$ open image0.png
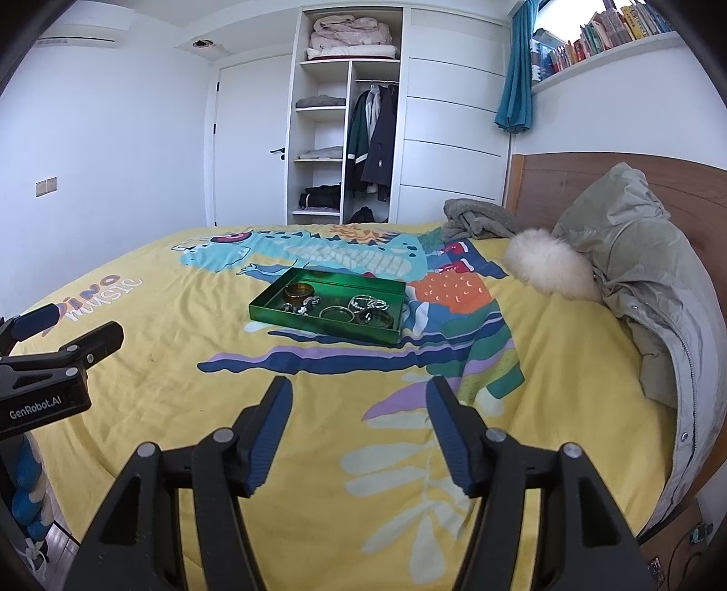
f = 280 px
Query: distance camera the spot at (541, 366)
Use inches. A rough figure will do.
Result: It's 12 inches away.
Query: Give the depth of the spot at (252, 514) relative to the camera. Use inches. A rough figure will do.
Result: Somewhere near 9 inches.
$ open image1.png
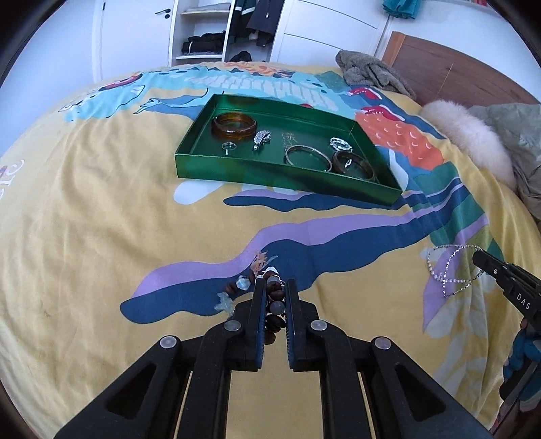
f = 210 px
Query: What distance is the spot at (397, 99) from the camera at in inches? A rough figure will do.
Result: 21 inches, roughly.
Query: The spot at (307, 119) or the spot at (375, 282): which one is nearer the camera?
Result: Looks like the spot at (375, 282).
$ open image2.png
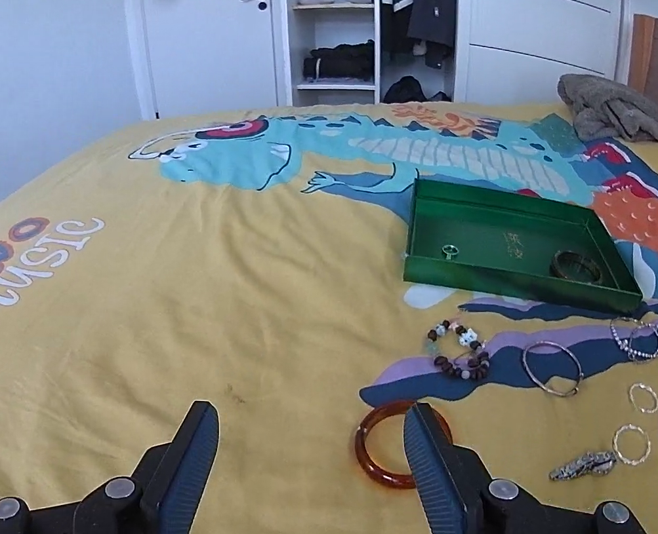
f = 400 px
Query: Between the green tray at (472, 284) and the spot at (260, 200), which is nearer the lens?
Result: That would be the green tray at (472, 284).
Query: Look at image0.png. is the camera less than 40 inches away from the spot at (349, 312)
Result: Yep
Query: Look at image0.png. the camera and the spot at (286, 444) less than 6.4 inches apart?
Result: Nope
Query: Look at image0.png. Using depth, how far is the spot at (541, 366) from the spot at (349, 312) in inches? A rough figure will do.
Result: Roughly 15 inches.
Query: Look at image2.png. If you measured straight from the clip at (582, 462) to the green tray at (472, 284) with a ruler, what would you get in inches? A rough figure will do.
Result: They're about 9 inches apart.
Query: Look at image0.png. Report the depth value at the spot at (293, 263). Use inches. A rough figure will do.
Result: About 32 inches from the camera.
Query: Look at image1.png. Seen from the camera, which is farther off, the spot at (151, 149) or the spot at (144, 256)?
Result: I think the spot at (151, 149).
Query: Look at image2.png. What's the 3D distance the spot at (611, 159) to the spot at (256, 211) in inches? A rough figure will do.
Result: Estimated: 30 inches.
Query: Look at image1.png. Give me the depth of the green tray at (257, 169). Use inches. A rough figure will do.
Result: Close to 9 inches.
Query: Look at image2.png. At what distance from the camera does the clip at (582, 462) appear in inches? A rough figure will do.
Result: Roughly 10 inches from the viewpoint.
